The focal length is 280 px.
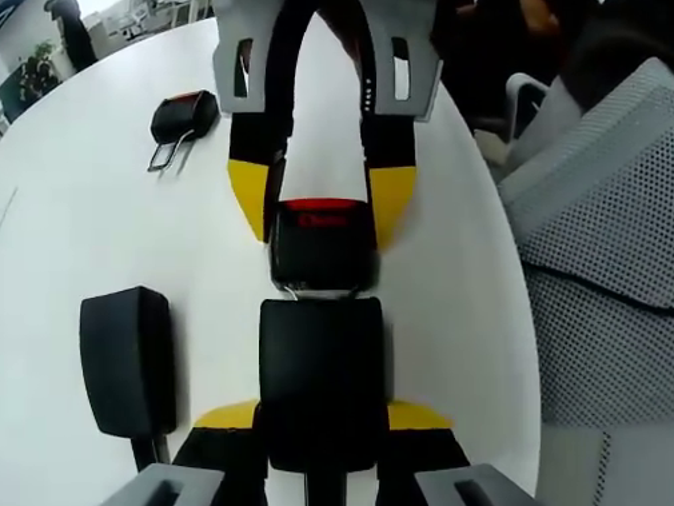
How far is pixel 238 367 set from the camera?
0.126 metres

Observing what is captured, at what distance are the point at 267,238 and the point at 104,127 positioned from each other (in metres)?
0.257

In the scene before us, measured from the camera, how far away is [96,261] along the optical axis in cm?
14.4

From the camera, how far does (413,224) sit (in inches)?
6.54

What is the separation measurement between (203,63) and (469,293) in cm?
36.1

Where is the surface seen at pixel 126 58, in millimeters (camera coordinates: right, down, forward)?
(-367, -360, 308)

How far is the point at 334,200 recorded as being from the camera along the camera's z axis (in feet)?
0.456

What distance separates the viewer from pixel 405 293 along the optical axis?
147 millimetres

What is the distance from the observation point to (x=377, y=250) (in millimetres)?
157

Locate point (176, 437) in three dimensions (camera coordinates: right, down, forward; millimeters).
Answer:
(-81, 95, 106)

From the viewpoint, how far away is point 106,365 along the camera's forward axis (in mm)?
93

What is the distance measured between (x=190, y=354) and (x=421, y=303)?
125mm

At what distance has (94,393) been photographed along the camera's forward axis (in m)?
0.087

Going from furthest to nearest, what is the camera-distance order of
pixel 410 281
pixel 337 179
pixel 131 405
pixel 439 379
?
pixel 337 179, pixel 410 281, pixel 439 379, pixel 131 405

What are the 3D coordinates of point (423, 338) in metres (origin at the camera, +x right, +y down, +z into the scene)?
(0.046, 0.044, 0.137)

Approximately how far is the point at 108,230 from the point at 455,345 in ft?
0.780

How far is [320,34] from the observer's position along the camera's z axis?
0.296m

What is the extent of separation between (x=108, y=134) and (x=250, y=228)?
219 mm

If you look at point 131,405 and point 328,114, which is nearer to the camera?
point 131,405

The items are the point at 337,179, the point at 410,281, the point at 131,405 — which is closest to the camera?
the point at 131,405

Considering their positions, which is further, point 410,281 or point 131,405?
point 410,281

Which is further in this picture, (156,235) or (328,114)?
(328,114)

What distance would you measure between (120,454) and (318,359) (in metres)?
0.138
